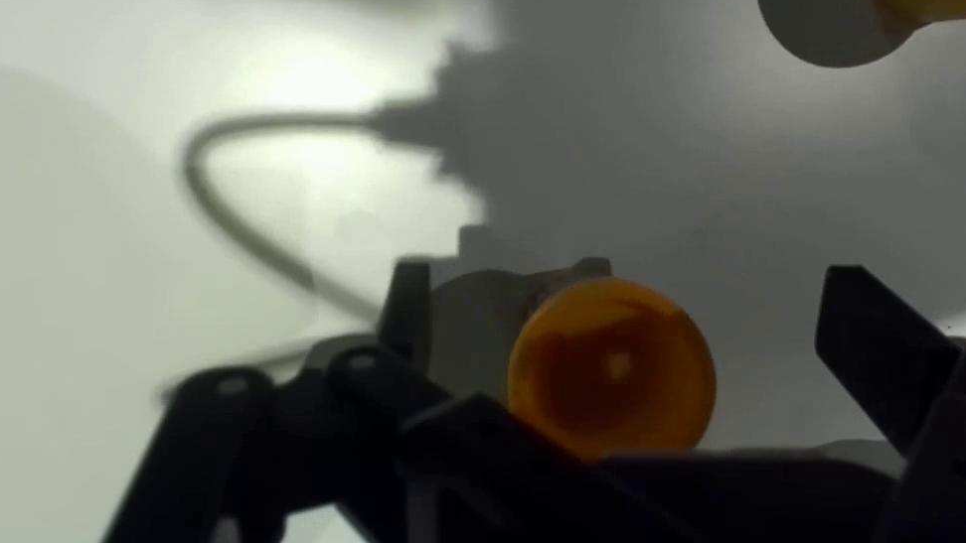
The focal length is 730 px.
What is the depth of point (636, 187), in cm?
22.8
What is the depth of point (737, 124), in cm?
22.7
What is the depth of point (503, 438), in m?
0.09
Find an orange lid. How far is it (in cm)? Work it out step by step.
Position in the image: (612, 377)
Opposite edges: (508, 378), (709, 355)
Span in the image = √((709 − 508)² + (378 − 355)²) = 202 px
True span ≈ 4.9 cm
Distance from the camera = focal length × true span / span in the image = 730 × 4.9 / 202 = 17.7 cm
